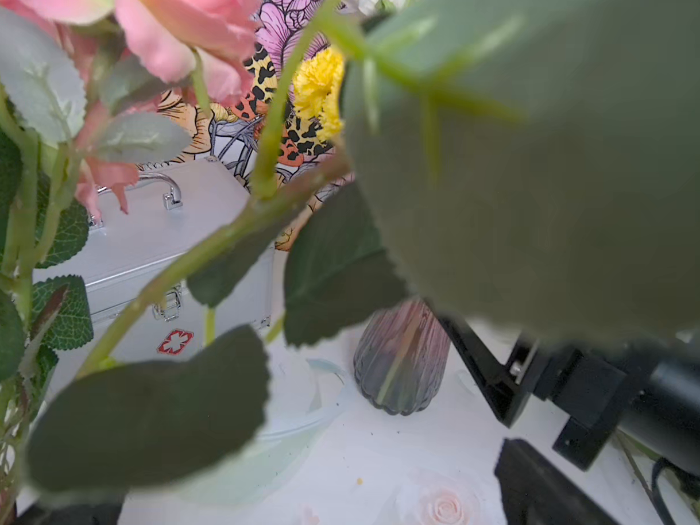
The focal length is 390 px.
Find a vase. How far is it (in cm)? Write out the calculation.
Pixel: (402, 351)
Edge pixels: (361, 339), (443, 371)
Apparent size = √((443 - 361)² + (371 - 339)²) = 88 px
Actual size ≈ 9.2 cm
Distance = focal length · actual size / apparent size = 390 · 9.2 / 88 = 40.8 cm
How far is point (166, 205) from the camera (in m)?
0.417
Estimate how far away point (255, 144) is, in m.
0.531
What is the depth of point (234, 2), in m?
0.095
